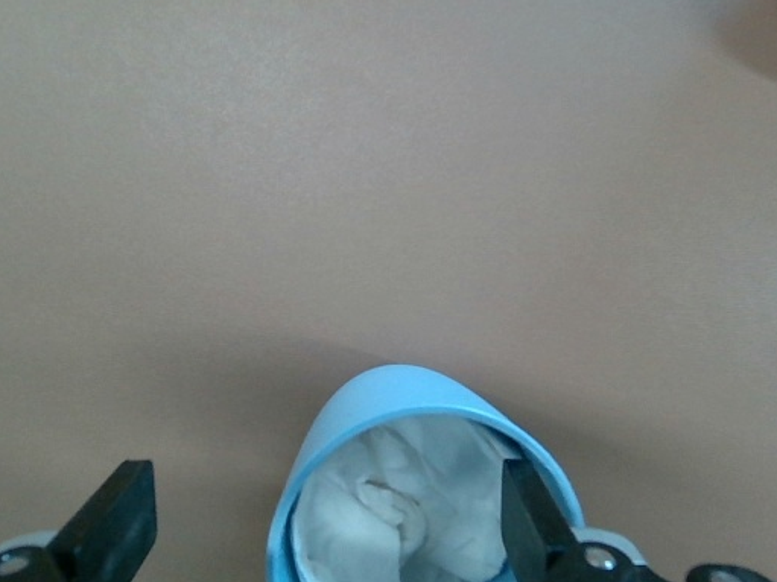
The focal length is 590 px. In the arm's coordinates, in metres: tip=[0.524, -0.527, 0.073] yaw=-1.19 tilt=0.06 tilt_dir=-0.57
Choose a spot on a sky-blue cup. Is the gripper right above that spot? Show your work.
Sky-blue cup: pixel (400, 411)
Spot straight below the gripper: (331, 431)
Offset right in the image ≈ 0.020 m
Offset up in the image ≈ 0.015 m
Image right, in the arm's axes = (cos(yaw), sin(yaw)) = (cos(-1.19), sin(-1.19)) = (0.372, -0.928)
Image up, in the arm's axes = (-sin(yaw), cos(yaw)) = (0.928, 0.372)
Move = offset right × image right + offset up × image up = 0.020 × (0.372, -0.928) + 0.015 × (0.928, 0.372) = (0.021, -0.013) m
Target = tip + move = (0.524, -0.527) + (0.021, -0.013) = (0.545, -0.540) m
Distance to move = √(0.021² + (-0.013)²) = 0.025 m
Lined up (within 0.02 m)? 0.025 ≥ 0.02, so no
